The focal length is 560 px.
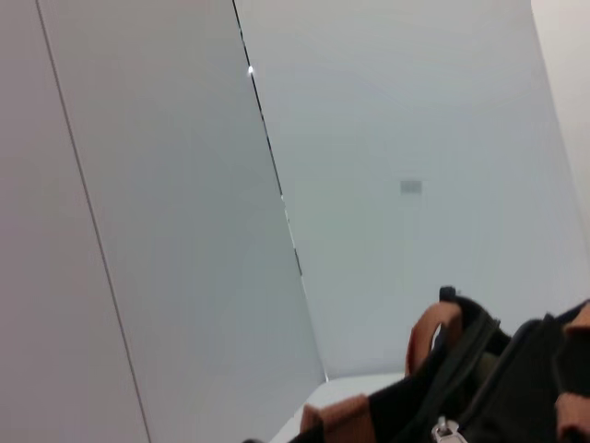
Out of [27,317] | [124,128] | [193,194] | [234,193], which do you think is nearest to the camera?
[27,317]

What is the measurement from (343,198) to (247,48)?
29.1 centimetres

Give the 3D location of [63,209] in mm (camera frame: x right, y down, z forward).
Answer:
(-205, -14, 513)

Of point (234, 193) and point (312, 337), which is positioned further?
point (312, 337)

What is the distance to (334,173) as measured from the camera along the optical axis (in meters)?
0.88

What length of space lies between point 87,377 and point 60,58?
306 mm

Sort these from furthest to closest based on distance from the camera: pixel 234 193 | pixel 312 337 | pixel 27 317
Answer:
pixel 312 337 > pixel 234 193 > pixel 27 317

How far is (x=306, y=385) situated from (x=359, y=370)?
0.314 ft

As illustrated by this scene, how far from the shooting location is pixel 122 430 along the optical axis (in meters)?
0.52

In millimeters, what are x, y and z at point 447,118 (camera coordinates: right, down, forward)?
(225, -150, 802)

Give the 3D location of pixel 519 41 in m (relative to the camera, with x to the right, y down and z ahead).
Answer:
(0.306, -0.242, 0.753)

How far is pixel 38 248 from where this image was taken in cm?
47.9

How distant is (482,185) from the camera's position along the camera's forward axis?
798 mm

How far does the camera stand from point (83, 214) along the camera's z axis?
533 millimetres

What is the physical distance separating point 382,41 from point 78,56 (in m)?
0.44

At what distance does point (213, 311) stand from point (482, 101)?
463mm

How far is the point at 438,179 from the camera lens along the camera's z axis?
32.30 inches

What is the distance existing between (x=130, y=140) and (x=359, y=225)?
0.40 metres

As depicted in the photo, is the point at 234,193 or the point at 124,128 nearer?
the point at 124,128

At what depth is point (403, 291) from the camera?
34.10 inches

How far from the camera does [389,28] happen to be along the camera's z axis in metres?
0.82

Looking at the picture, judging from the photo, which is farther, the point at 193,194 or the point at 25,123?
the point at 193,194

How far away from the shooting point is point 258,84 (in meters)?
0.91
